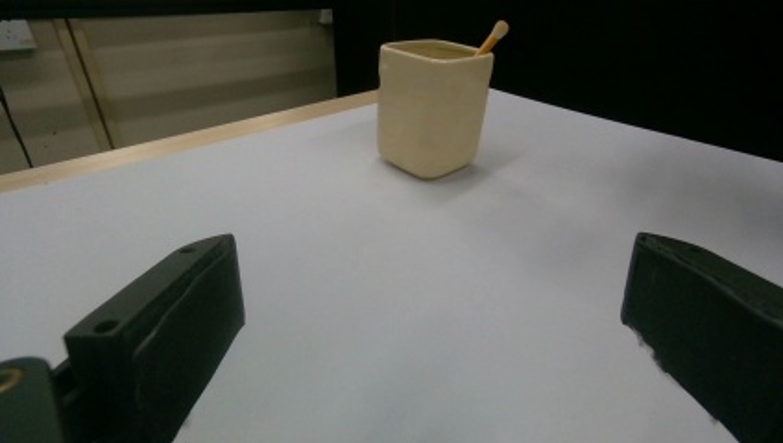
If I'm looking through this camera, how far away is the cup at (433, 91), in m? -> 0.331 meters, roughly.
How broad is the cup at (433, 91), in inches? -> I'd estimate 3.9 inches.
